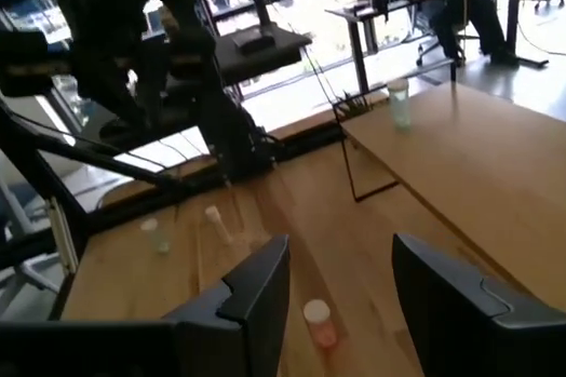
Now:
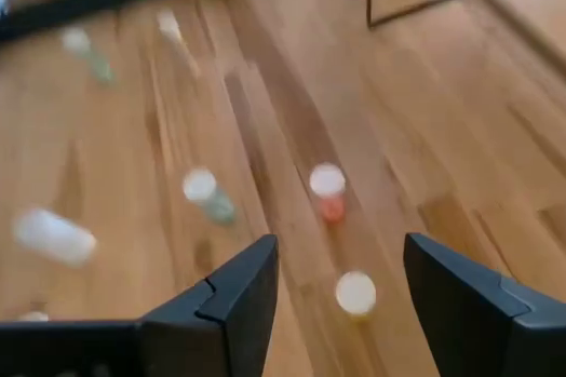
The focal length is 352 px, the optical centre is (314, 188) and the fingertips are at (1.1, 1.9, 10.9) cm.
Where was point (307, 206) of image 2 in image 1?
[307, 337]
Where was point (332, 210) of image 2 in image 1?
[326, 337]
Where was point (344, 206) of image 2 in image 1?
[336, 336]
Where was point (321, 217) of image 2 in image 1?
[318, 345]
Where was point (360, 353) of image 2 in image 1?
out of view
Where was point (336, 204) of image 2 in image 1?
[329, 333]
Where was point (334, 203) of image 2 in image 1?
[327, 332]
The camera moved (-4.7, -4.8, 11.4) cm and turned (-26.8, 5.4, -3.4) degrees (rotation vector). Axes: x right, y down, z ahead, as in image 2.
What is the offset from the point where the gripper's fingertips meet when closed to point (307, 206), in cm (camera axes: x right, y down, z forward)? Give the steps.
Same point in image 1: (307, 337)
Lens distortion: small
With the camera's turn undone = (307, 337) rotated by (26.8, -5.4, 3.4) degrees = (271, 163)
Parallax in y = 163 - 206 = -43 px
Pixels from centre = 163 - 188 = -25 px
Depth = (focal length * move down - pixels from centre * move ahead) / parallax = (352 * (-4.8) - (-25) * 11.4) / (-43) = (-1689.6 - (-285)) / (-43) = -1404.6 / (-43) = 32.7 cm
Right of the camera = (x - centre x) * depth / focal length = (307 - 314) * 32.7 / 352 = -0.7 cm
Down from the camera = (y - centre y) * depth / focal length = (206 - 188) * 32.7 / 352 = 1.7 cm
From the fingertips = (right, down, depth) - fingertips = (-0.7, 1.7, 32.7) - (1.1, 1.9, 10.9) = (-1.8, -0.2, 21.8) cm
Between the fingers? no
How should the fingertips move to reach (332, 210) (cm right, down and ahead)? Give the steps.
Same point in image 1: (326, 337)
Lens distortion: small
With the camera's turn undone = (326, 337) rotated by (26.8, -5.4, 3.4) degrees = (289, 164)
Parallax in y = 164 - 210 = -46 px
Pixels from centre = 164 - 188 = -24 px
Depth = (focal length * move down - pixels from centre * move ahead) / parallax = (352 * (-4.8) - (-24) * 11.4) / (-46) = (-1689.6 - (-273.6)) / (-46) = -1416 / (-46) = 30.8 cm
Right of the camera = (x - centre x) * depth / focal length = (332 - 314) * 30.8 / 352 = 1.6 cm
Down from the camera = (y - centre y) * depth / focal length = (210 - 188) * 30.8 / 352 = 1.9 cm
From the fingertips = (right, down, depth) - fingertips = (1.6, 1.9, 30.8) - (1.1, 1.9, 10.9) = (0.5, 0.0, 19.9) cm
Between the fingers? no
